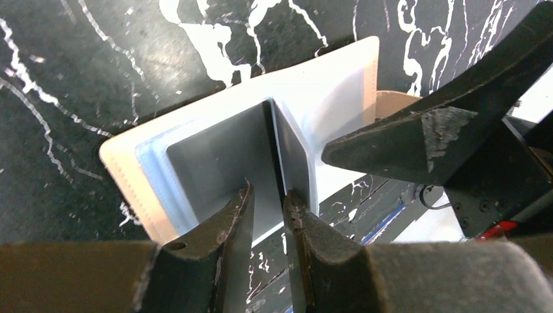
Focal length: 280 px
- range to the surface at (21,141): 95 millimeters
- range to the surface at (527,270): 31 millimeters
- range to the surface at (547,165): 119 millimeters
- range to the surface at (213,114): 126 millimeters
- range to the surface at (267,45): 134 millimeters
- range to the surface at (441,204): 414 millimeters
